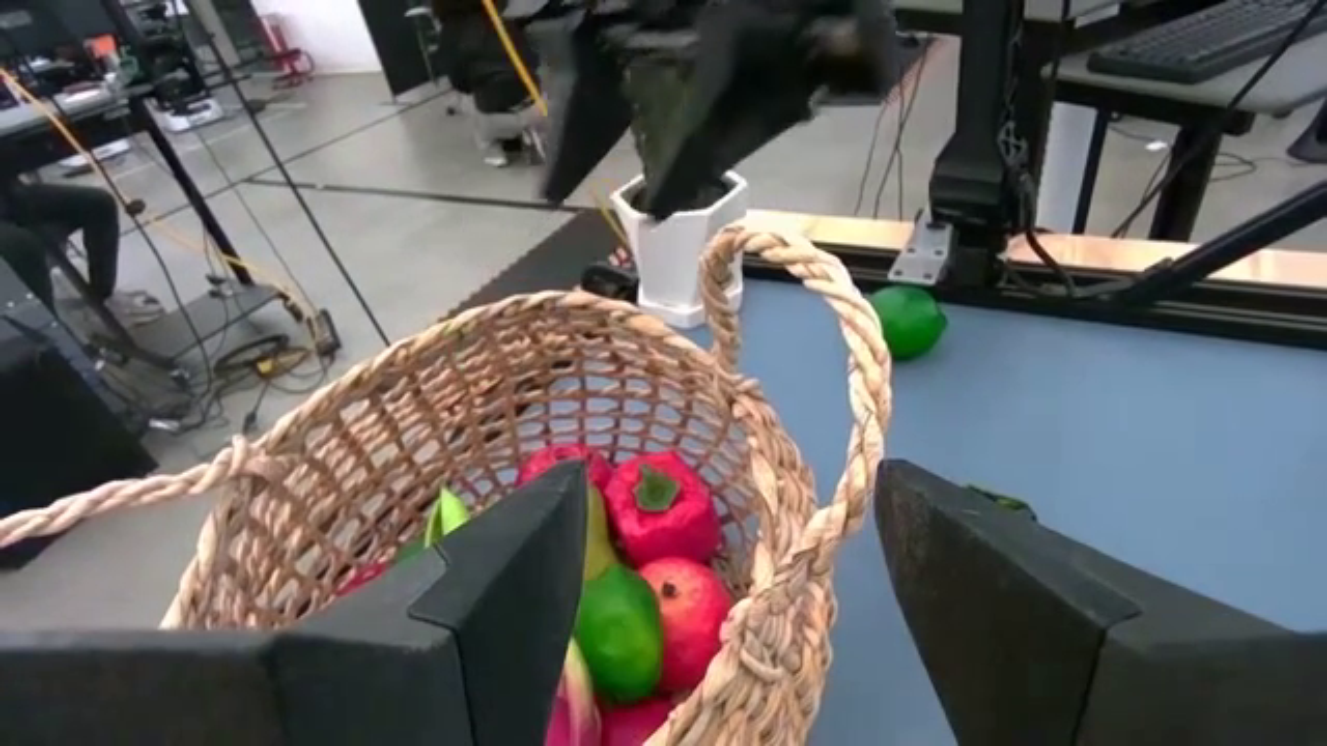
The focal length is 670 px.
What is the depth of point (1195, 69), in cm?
91.2
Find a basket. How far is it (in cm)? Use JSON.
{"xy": [546, 369], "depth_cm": 44.1}
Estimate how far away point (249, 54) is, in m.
5.677
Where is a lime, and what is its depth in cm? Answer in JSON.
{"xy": [915, 322], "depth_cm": 61.5}
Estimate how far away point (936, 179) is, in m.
0.660
